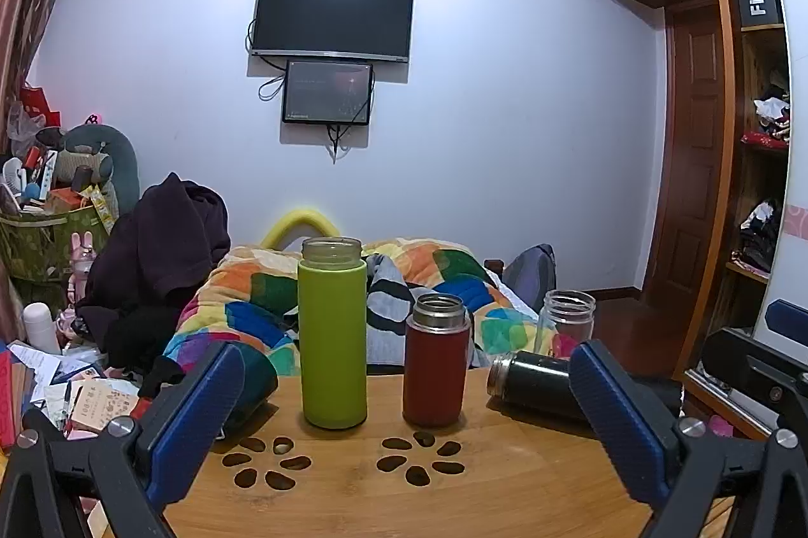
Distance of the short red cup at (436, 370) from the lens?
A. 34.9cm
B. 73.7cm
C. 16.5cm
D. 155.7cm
A. 34.9cm
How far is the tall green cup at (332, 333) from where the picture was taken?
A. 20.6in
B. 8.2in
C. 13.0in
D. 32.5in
C. 13.0in
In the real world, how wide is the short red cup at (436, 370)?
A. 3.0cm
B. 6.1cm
B. 6.1cm
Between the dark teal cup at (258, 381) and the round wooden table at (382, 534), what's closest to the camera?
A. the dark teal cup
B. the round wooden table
B. the round wooden table
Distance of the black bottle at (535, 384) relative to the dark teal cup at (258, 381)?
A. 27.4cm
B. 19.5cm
A. 27.4cm
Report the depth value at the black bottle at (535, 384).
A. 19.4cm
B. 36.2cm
B. 36.2cm
